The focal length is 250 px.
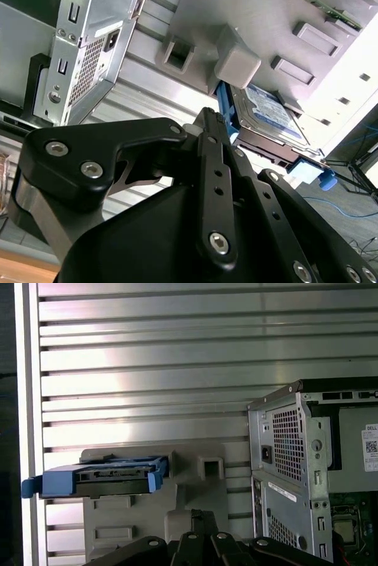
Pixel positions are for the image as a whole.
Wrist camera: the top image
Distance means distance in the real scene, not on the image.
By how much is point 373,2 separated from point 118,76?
0.32 metres

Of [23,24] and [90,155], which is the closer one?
[90,155]

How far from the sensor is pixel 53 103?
0.615 feet

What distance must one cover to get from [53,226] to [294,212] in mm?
89

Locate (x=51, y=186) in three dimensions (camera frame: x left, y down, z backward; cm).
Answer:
(4.0, 1.3, -7.1)

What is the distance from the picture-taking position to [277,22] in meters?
0.30

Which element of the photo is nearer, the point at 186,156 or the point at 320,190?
the point at 186,156

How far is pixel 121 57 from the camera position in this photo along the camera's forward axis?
0.33m

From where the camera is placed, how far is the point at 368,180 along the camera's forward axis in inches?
44.04

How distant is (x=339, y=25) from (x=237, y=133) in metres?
0.20

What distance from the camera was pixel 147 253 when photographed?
62mm

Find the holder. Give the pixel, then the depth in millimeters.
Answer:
[272, 27], 300 millimeters

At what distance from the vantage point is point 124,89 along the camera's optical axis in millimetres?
363

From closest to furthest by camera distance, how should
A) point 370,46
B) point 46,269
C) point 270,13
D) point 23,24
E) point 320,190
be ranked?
point 23,24 → point 270,13 → point 370,46 → point 46,269 → point 320,190

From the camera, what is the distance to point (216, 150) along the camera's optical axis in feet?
0.36

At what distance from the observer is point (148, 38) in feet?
1.05

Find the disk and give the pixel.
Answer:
[270,111]

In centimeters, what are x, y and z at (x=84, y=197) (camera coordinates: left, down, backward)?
(2.9, 1.6, -7.0)

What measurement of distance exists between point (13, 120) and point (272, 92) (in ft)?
1.00
